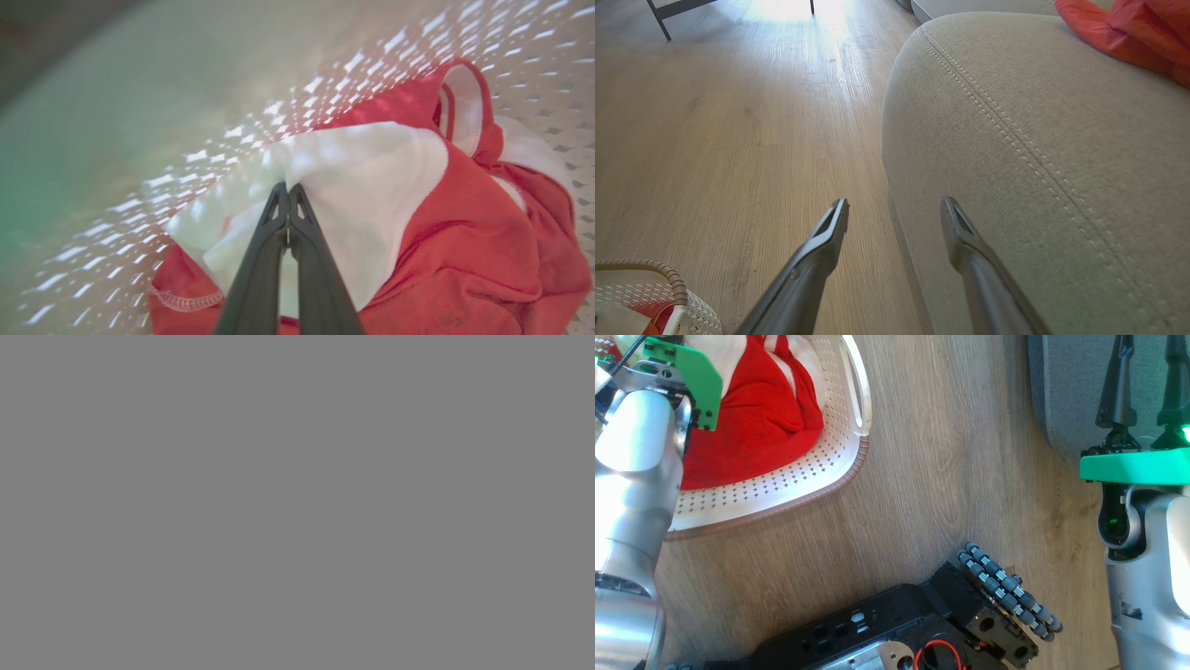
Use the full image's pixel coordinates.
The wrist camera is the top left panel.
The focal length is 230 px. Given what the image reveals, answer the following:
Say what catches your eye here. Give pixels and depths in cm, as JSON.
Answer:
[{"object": "clothing", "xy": [464, 241], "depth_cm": 13.0}]

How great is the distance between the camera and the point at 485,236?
0.428 ft

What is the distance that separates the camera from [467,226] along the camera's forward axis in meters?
0.128
